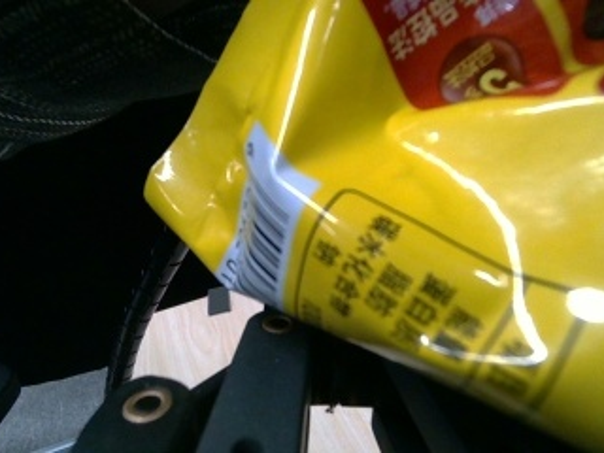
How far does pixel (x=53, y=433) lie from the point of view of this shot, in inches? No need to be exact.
Around 43 inches.
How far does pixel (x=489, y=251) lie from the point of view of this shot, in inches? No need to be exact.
Around 2 inches.
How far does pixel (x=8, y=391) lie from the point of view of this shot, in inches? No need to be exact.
Around 11 inches.
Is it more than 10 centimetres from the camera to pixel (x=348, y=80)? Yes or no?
no
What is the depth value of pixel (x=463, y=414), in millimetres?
61 millimetres, roughly.
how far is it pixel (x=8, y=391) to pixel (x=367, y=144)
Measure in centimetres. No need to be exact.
That's roughly 32 centimetres.
